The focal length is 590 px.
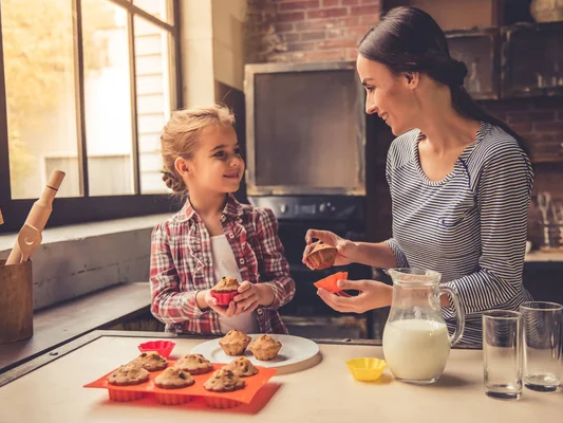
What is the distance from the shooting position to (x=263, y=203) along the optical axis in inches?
127

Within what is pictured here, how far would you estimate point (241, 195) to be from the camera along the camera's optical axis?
149 inches

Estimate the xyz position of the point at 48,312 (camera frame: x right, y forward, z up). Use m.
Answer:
(-0.72, 1.83, -0.31)

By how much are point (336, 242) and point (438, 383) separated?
2.05 feet

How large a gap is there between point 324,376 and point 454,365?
10.0 inches

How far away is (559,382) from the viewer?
3.19 feet

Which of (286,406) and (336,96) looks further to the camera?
(336,96)

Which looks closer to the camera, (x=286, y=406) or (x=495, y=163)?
(x=286, y=406)

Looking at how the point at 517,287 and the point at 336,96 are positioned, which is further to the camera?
the point at 336,96

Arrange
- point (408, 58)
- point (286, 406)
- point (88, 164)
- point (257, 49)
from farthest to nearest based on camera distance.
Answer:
point (257, 49)
point (88, 164)
point (408, 58)
point (286, 406)

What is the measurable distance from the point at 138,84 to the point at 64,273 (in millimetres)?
1523

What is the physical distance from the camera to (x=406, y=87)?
1457 millimetres

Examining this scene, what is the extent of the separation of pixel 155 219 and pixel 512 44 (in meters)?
2.22

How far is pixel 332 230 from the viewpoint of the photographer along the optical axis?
315 cm

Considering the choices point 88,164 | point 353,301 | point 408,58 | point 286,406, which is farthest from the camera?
point 88,164

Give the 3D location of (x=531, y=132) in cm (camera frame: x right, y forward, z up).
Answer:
(161, 374, 51)

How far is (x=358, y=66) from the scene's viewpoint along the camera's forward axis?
4.89 ft

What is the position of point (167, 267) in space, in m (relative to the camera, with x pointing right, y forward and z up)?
(-0.32, 1.66, -0.16)

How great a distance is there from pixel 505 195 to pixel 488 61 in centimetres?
233

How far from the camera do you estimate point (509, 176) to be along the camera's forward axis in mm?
1312

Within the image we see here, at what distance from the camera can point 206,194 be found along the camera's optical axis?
5.89 feet

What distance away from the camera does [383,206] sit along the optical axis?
3.93 meters

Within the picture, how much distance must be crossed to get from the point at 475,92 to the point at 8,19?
246 centimetres
